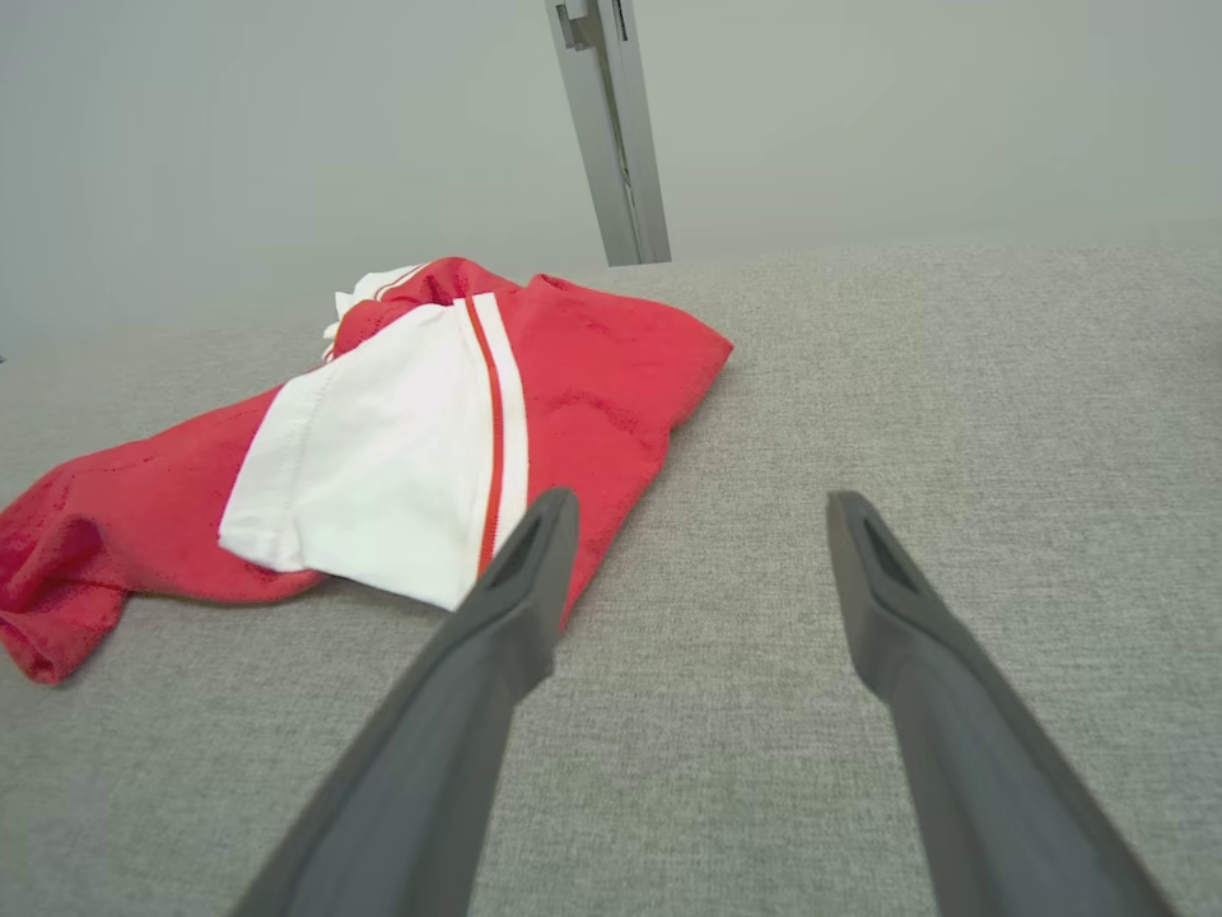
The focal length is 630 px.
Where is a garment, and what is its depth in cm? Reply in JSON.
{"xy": [401, 460], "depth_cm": 22.1}
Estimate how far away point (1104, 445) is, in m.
0.218
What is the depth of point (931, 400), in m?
0.248
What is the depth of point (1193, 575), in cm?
17.6
